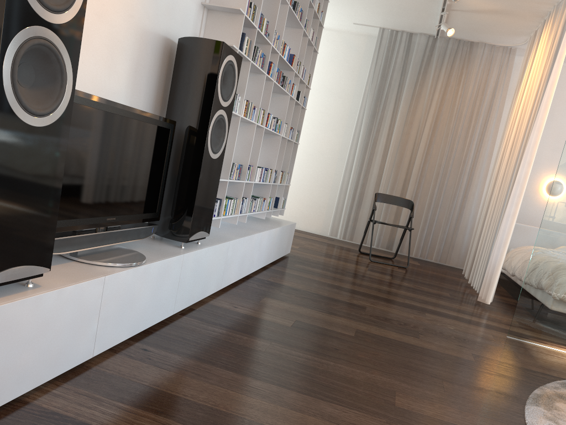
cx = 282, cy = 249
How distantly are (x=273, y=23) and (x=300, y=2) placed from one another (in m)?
0.82

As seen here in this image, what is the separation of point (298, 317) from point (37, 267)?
168cm

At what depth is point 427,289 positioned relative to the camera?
4.58 metres

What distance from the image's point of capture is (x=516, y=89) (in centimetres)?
540

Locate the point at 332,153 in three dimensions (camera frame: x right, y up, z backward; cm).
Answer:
(69, 134, -684)

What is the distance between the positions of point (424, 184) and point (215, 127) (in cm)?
439

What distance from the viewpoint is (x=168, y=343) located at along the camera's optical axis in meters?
2.08

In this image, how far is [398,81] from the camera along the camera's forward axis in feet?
20.4

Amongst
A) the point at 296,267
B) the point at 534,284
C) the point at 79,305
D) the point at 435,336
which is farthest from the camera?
the point at 296,267

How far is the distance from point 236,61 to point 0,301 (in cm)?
168

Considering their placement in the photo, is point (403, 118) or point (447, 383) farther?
point (403, 118)

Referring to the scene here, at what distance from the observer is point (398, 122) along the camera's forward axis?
6.22 metres

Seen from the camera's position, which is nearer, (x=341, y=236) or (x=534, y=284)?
(x=534, y=284)

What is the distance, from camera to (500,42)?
5799 mm

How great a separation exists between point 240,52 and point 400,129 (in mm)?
3985

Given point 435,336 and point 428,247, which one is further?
point 428,247

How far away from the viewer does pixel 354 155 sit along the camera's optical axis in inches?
255

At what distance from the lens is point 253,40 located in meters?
2.91

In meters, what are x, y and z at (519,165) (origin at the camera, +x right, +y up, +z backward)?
(2.07, 0.73, -4.28)

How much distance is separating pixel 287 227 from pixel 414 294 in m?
1.26

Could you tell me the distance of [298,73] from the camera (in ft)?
13.5

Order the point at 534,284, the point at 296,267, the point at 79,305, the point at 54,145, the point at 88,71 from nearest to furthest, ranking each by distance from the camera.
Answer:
the point at 54,145, the point at 79,305, the point at 88,71, the point at 534,284, the point at 296,267

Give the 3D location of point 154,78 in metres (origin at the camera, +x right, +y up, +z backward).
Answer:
(-0.62, 0.83, -2.37)
